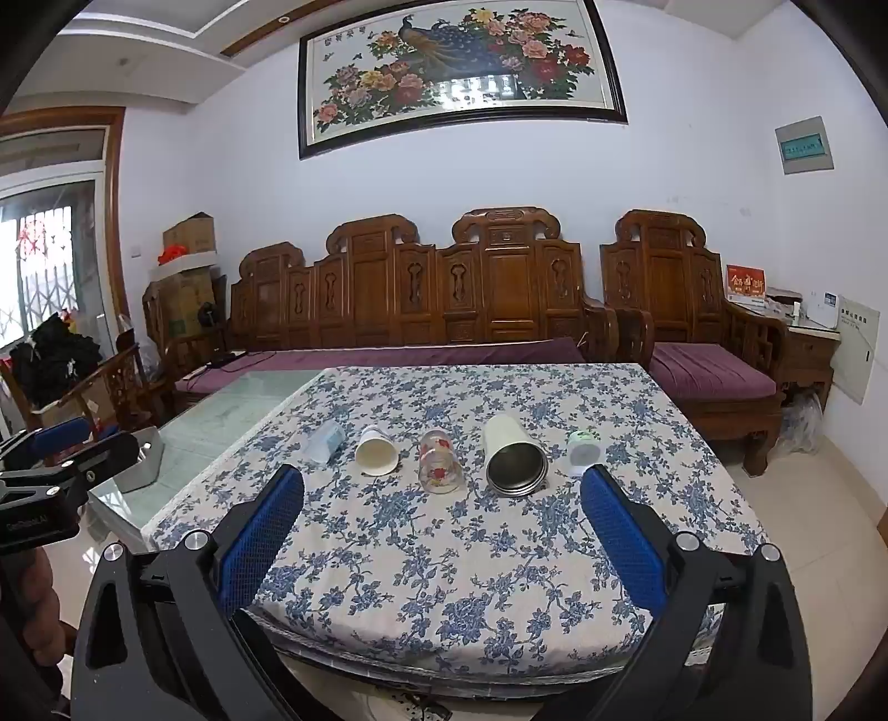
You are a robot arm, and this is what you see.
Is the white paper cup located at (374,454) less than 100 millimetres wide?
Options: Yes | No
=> Yes
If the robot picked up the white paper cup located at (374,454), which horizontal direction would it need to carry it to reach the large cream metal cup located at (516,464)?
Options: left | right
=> right
